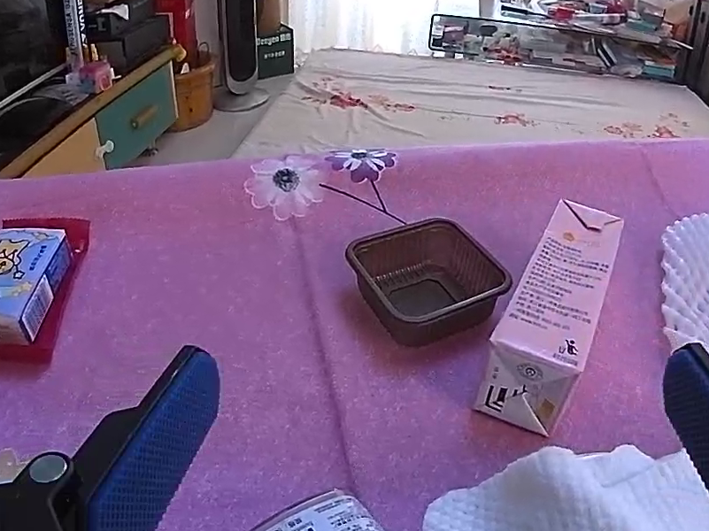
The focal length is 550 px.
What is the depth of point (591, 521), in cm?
12.5
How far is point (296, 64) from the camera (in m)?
2.607
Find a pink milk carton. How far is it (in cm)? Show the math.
Position in the image: (550, 311)
Edge pixels: (509, 299), (595, 332)
Size in the image = sqrt((595 - 509)^2 + (332 - 299)^2) = 92 px
Physical size ≈ 3.9 cm
Depth = focal length * physical size / size in the image = 550 * 3.9 / 92 = 23.3 cm
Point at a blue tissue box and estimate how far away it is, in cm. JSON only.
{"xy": [10, 283], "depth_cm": 22.4}
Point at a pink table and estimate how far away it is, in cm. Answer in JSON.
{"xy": [227, 293], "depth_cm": 28.0}
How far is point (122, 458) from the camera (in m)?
0.069
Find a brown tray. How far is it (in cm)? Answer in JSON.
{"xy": [426, 280], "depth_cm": 29.9}
